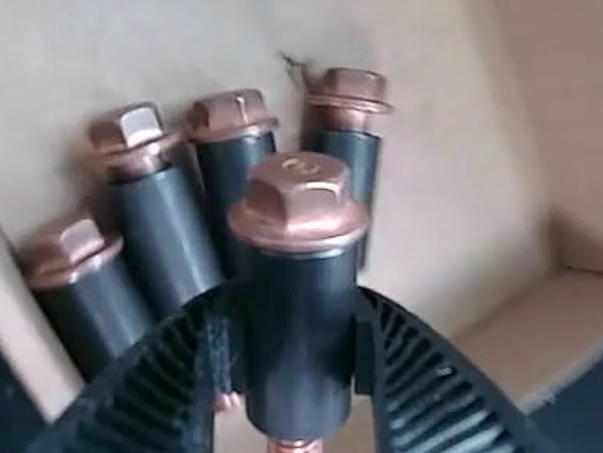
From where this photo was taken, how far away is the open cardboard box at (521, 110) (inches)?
9.0 in
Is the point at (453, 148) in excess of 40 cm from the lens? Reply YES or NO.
NO
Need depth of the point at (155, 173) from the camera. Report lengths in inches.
6.7 in
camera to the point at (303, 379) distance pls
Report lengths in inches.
4.9 in
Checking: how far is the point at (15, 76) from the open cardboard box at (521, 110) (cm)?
15.1 cm
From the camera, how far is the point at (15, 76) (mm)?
171 mm
